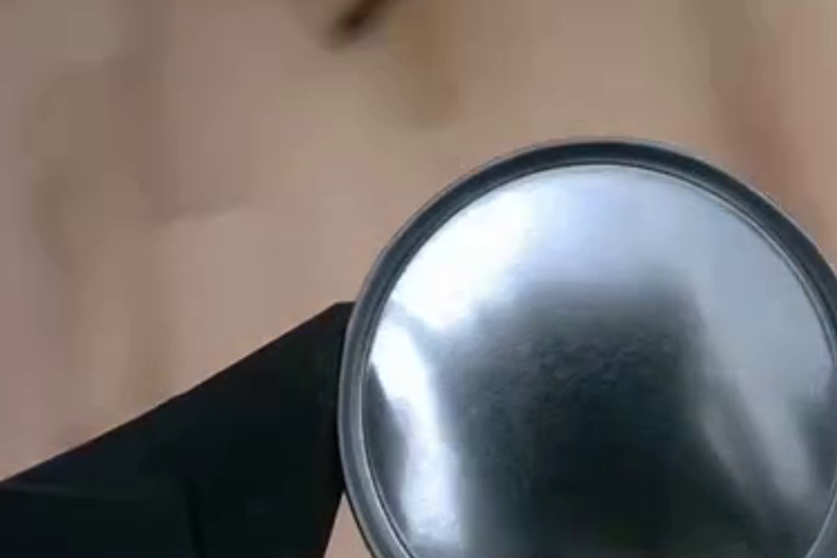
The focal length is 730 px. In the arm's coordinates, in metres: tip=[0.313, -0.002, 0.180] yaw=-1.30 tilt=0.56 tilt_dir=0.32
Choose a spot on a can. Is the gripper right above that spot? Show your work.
Can: pixel (608, 416)
Going straight down, the gripper lands at: (594, 329)
Gap right in the image ~ 0.000 m
Gap up in the image ~ -0.010 m
Image right, in the arm's axes = (cos(yaw), sin(yaw)) = (cos(-1.30), sin(-1.30)) = (0.267, -0.964)
Image up, in the arm's axes = (-sin(yaw), cos(yaw)) = (0.964, 0.267)
Move = gap right * image right + gap up * image up = 0.000 * (0.267, -0.964) + (-0.010) * (0.964, 0.267) = (-0.010, -0.003) m
Goal = tip + move = (0.313, -0.002) + (-0.010, -0.003) = (0.303, -0.005) m
Distance to move = sqrt((-0.010)**2 + (-0.003)**2) = 0.010 m
Lined up (within 0.02 m)? 0.010 < 0.02, so yes
